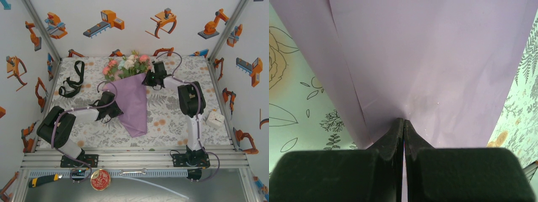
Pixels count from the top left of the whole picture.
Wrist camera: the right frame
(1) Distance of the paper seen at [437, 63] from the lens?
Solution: about 14.5 cm
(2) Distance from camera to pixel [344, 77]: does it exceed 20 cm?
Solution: no
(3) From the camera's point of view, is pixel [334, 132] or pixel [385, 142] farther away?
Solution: pixel [334, 132]
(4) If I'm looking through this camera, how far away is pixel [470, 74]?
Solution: about 17.4 cm
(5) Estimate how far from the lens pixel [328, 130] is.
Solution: about 11.7 cm
